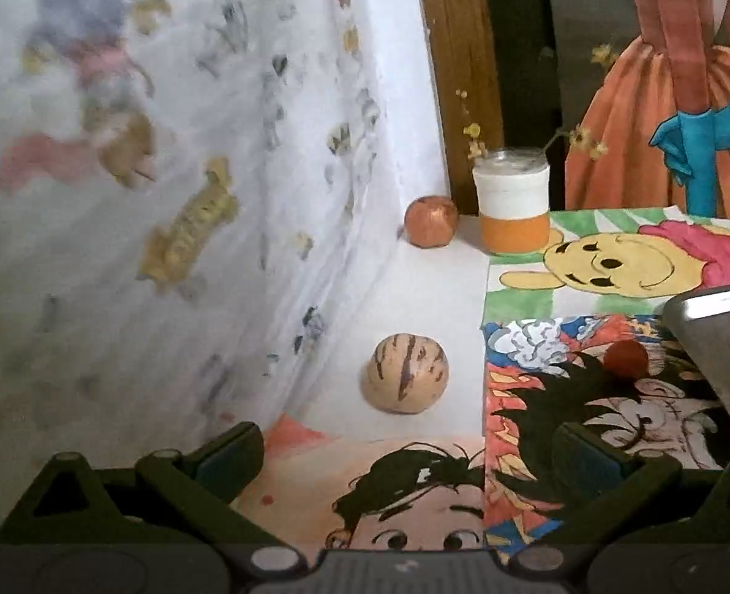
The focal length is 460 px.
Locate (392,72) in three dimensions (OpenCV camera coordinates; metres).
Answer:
(0.029, -0.283, 0.521)

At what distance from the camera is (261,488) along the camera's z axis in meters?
0.238

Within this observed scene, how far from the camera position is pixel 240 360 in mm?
210

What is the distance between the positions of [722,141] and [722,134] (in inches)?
0.55

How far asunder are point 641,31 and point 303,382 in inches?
29.41

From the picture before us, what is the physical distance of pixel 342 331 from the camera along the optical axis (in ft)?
1.274

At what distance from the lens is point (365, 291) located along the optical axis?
0.452 meters

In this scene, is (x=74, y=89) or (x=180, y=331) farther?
(x=180, y=331)

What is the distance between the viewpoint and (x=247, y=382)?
0.717 ft

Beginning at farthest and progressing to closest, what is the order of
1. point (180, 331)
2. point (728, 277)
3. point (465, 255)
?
point (465, 255) > point (728, 277) > point (180, 331)

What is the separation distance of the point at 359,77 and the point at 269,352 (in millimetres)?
265

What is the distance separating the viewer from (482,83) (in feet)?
1.625

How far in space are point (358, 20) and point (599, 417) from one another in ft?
1.540

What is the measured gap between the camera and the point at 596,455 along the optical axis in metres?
0.102

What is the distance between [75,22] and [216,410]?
0.165 m

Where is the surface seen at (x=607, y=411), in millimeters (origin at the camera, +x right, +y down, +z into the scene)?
(152, 71, 250)

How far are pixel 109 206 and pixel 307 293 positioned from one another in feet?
0.555

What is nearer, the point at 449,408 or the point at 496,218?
the point at 449,408

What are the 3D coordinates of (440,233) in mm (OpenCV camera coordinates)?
(87, -74, 520)

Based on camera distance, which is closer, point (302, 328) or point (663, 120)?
point (302, 328)

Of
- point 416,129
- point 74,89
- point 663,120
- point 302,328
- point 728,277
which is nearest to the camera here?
point 74,89

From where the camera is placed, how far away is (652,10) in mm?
529

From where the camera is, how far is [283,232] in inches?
10.92
